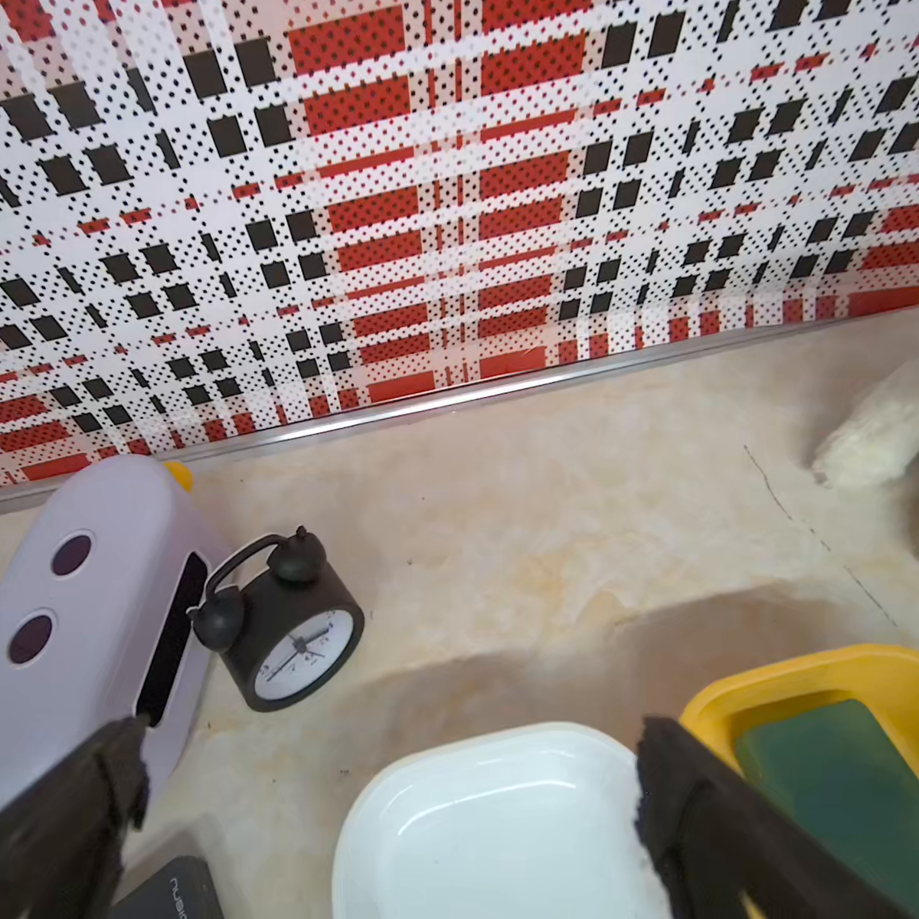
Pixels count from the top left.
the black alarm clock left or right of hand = left
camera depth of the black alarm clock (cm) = 30
